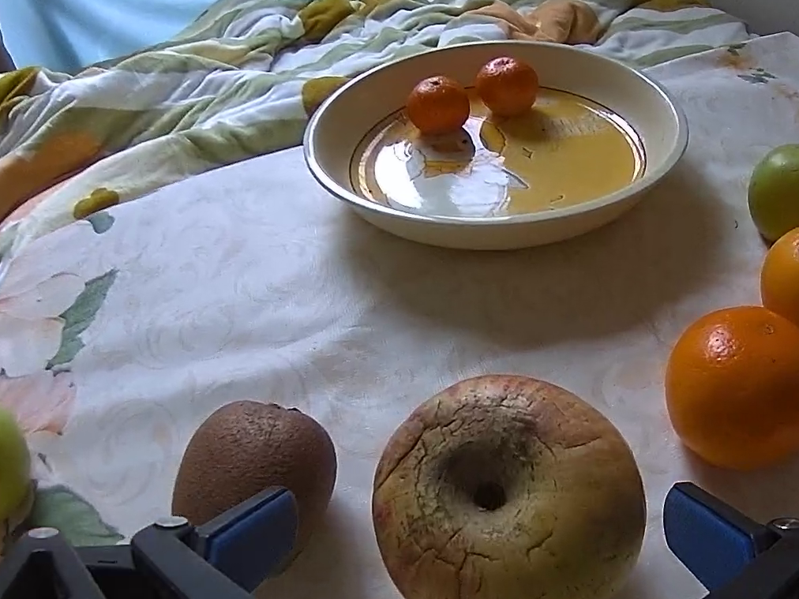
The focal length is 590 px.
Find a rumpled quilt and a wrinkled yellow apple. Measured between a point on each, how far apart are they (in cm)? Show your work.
Rumpled quilt: pixel (86, 106), depth ≈ 66.8 cm
Wrinkled yellow apple: pixel (509, 508), depth ≈ 12.8 cm
Gap across the image ≈ 71.5 cm
Depth gap = 66.8 - 12.8 = 54.0 cm
Distance = √(gap across the image² + depth gap²) = √(71.5² + 54.0²) = 89.6 cm
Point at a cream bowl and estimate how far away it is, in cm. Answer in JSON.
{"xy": [340, 121], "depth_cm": 30.8}
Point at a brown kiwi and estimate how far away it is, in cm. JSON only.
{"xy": [253, 464], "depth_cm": 16.2}
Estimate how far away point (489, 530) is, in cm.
12.5
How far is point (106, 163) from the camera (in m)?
0.63
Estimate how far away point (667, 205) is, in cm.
28.1
